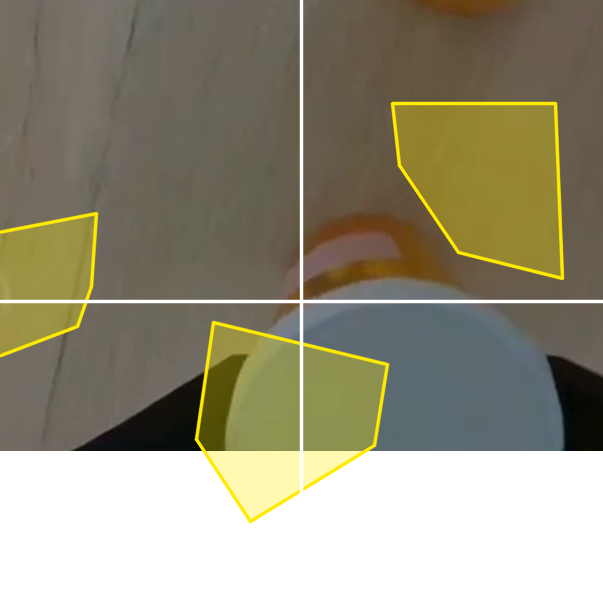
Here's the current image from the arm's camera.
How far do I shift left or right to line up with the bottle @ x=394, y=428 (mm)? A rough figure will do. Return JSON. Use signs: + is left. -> {"left_mm": 4}
